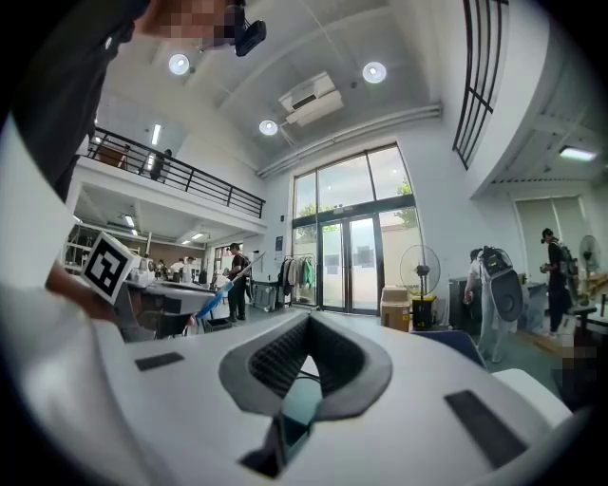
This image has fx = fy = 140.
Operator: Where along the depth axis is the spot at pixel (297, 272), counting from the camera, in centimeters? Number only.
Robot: 358
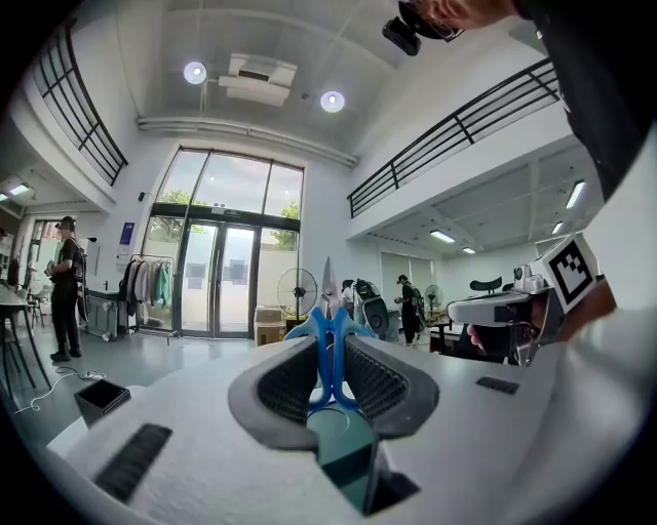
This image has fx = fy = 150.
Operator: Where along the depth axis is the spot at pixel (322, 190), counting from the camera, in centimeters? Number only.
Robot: 409
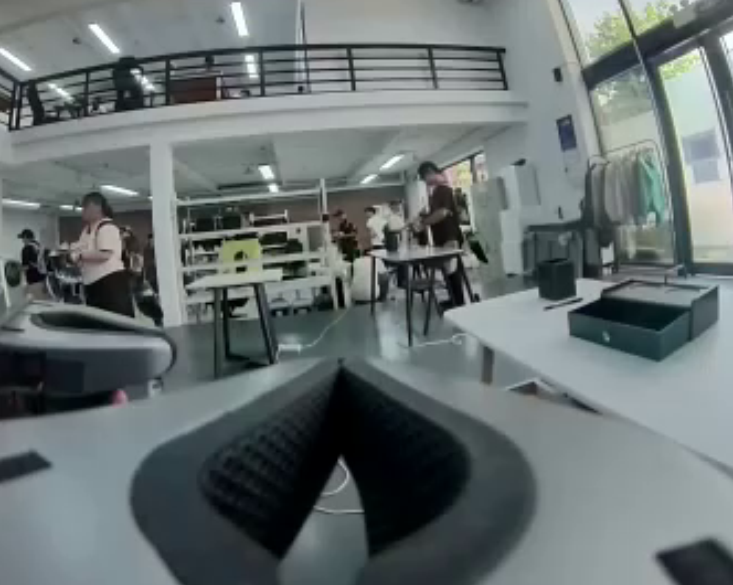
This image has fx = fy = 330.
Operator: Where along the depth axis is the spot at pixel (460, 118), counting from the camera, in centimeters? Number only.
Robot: 413
